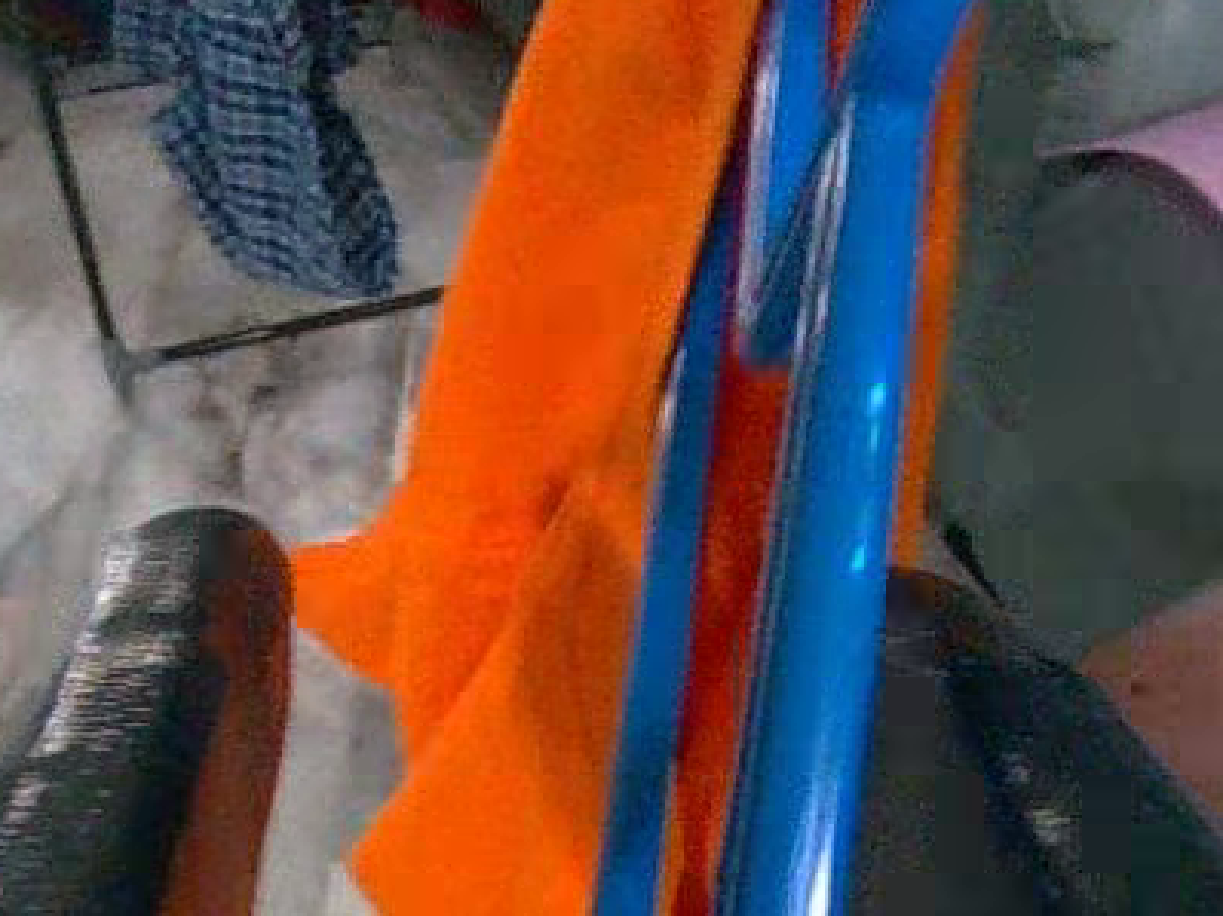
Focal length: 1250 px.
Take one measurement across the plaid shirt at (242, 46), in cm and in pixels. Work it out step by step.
True size: about 14.9 cm
Edges: (128, 60), (353, 34)
Size in pixels = sqrt((353 - 128)^2 + (60 - 34)^2) = 226 px
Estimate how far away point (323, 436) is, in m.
1.279
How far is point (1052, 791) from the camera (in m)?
0.067
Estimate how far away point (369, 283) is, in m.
0.824
